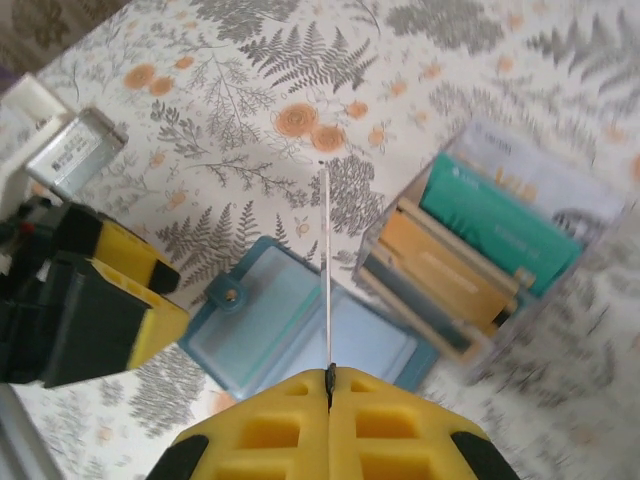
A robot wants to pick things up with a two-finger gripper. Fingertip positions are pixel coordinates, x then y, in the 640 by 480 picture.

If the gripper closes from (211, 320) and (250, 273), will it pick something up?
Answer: Yes

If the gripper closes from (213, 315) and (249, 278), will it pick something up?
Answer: Yes

